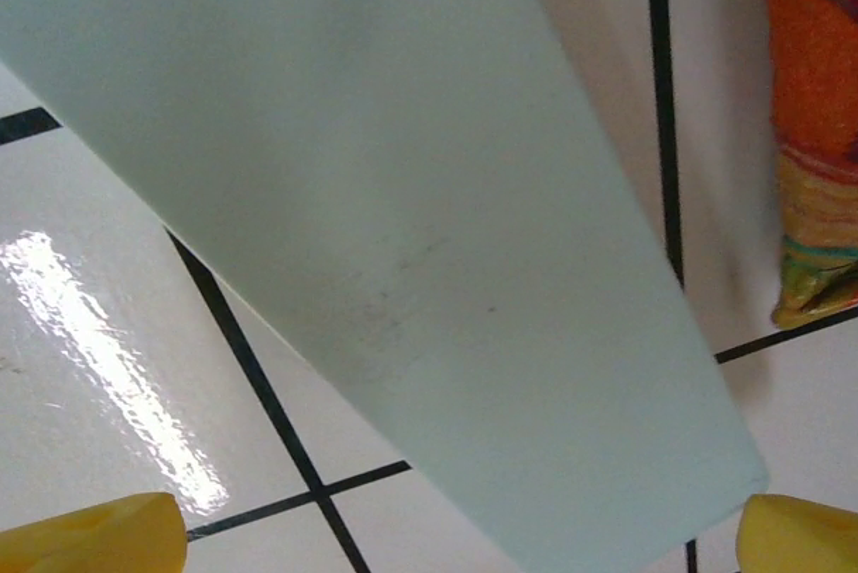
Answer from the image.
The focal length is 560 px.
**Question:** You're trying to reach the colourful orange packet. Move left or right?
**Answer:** right

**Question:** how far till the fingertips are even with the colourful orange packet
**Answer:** approximately 3.6 cm

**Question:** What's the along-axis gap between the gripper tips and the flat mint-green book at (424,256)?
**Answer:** approximately 2.1 cm

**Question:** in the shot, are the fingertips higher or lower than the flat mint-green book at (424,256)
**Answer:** lower

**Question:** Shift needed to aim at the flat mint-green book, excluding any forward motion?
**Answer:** left: 0.6 cm and up: 3.9 cm

